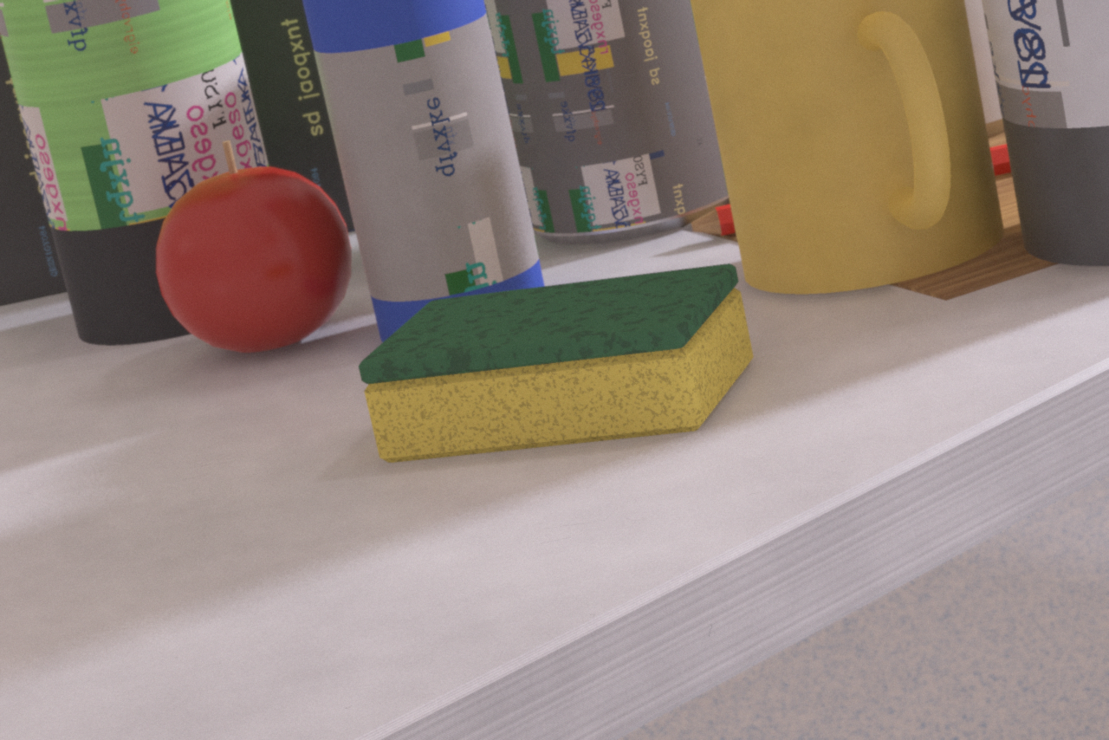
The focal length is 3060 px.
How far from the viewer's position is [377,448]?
832 mm

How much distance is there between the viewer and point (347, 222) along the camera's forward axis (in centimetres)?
110.9

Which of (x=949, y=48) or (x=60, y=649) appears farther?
(x=949, y=48)

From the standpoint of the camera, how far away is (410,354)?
806 millimetres

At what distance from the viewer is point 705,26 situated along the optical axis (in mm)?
887

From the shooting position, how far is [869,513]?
71.9cm

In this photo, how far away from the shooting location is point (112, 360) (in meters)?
0.996

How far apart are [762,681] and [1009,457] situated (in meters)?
2.307

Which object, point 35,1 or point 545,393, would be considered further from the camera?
point 35,1

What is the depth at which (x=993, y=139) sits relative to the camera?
3.392 ft

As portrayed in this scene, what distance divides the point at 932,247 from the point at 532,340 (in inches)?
5.79

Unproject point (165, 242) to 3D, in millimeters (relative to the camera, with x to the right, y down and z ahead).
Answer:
(-121, -40, 948)

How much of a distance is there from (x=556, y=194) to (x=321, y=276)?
0.328ft

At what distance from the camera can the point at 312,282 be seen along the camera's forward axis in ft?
3.087

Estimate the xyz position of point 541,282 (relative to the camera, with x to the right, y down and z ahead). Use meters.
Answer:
(-0.004, -0.027, 0.942)

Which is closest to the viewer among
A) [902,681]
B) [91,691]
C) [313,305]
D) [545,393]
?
[91,691]

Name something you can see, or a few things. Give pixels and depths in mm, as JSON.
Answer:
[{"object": "sponge", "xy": [558, 365], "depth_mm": 791}]

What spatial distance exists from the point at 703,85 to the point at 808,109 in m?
0.135
